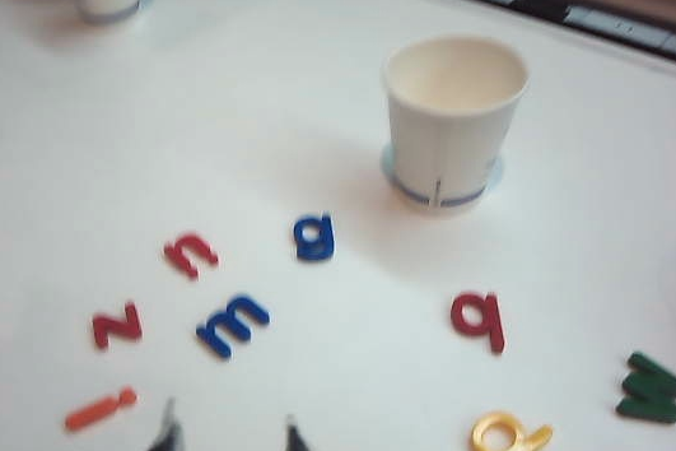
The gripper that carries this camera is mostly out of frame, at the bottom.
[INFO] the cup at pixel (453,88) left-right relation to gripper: right
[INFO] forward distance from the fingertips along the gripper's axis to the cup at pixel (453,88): 26.3 centimetres
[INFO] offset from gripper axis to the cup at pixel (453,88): 10.1 centimetres to the right, 3.5 centimetres down
